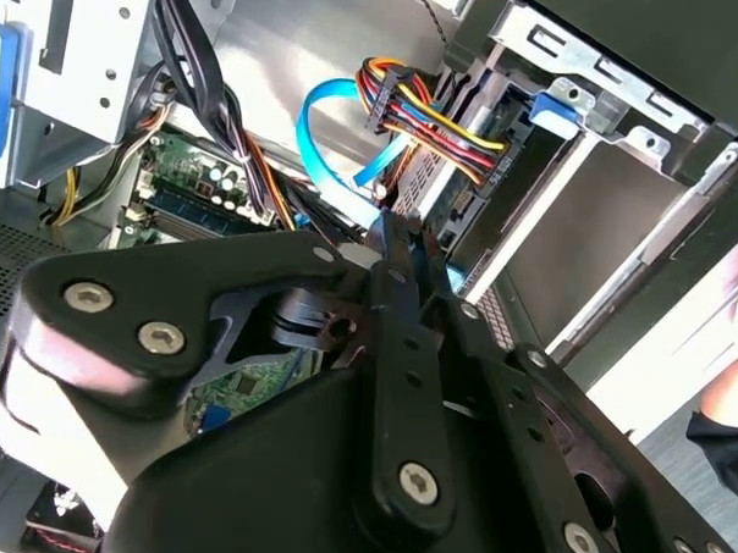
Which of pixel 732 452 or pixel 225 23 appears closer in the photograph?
pixel 225 23

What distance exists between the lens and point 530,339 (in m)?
0.266

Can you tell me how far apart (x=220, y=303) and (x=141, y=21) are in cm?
11.7

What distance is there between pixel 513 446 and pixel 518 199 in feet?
0.439

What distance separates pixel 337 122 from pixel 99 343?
288 millimetres

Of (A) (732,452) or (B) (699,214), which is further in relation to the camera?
(A) (732,452)

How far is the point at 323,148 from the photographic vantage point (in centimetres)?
33.7

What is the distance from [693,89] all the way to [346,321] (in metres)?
0.134

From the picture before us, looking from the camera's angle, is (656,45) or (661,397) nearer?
(656,45)

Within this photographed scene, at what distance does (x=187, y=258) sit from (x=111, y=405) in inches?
1.22

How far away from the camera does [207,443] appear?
6.4 cm

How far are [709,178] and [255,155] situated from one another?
21.1 centimetres

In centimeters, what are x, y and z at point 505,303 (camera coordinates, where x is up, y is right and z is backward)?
(-1.7, 8.5, -30.2)

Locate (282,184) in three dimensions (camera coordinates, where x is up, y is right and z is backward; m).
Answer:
(0.053, -0.050, -0.283)

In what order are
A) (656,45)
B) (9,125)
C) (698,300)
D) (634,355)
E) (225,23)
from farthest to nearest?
1. (634,355)
2. (698,300)
3. (225,23)
4. (9,125)
5. (656,45)

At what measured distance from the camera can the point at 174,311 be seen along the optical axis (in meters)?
0.076

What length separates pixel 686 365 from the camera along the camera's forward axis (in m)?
0.435

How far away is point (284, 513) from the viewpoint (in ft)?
0.196

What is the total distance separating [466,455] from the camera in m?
0.082

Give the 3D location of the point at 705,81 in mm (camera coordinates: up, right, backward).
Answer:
(61, 106, -151)

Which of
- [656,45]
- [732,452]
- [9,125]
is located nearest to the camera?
[656,45]

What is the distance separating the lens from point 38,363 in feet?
0.221

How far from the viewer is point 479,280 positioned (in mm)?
209
